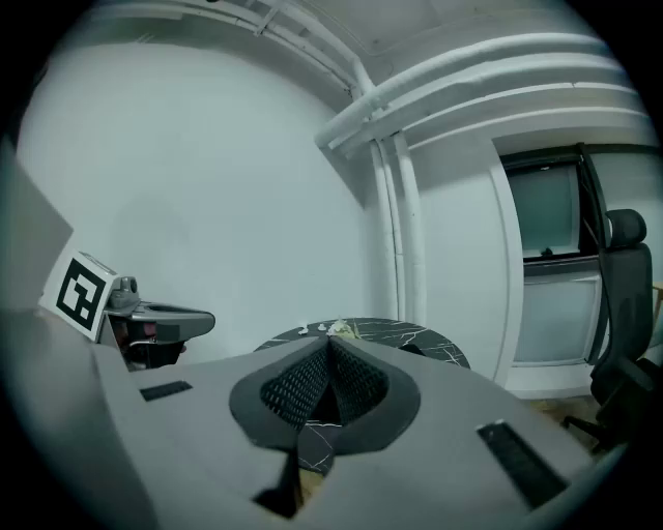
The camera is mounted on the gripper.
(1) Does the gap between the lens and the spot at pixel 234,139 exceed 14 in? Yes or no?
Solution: yes
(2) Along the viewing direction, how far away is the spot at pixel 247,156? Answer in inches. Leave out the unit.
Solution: 26.4
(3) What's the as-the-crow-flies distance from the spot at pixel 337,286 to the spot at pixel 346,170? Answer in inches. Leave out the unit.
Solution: 39.1
